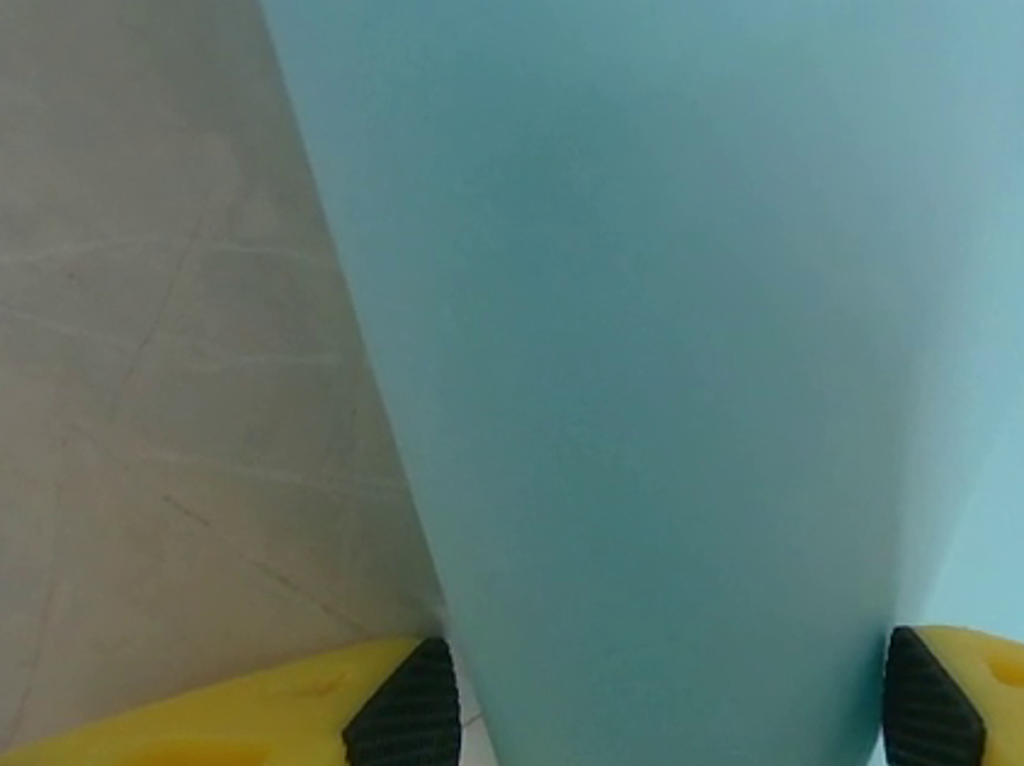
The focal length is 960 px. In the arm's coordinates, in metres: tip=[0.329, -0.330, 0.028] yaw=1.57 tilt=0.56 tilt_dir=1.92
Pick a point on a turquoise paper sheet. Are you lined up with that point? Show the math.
Turquoise paper sheet: at (663, 25)
Spot straight below the gripper: (631, 641)
Gap right in the picture ≈ 0.003 m
Gap up in the picture ≈ 0.061 m
Picture right, in the arm's axes = (cos(yaw), sin(yaw)) = (cos(1.57), sin(1.57)) = (0.001, 1.000)
Picture up, in the arm's axes = (-sin(yaw), cos(yaw)) = (-1.000, 0.001)
Move = gap right * picture right + gap up * picture up = 0.003 * (0.001, 1.000) + 0.061 * (-1.000, 0.001) = (-0.061, 0.003) m
Goal = tip + move = (0.329, -0.330) + (-0.061, 0.003) = (0.268, -0.327) m
Distance to move = sqrt((-0.061)^2 + 0.003^2) = 0.061 m
Lined up (within 0.02 m)? 0.061 >= 0.02, so no
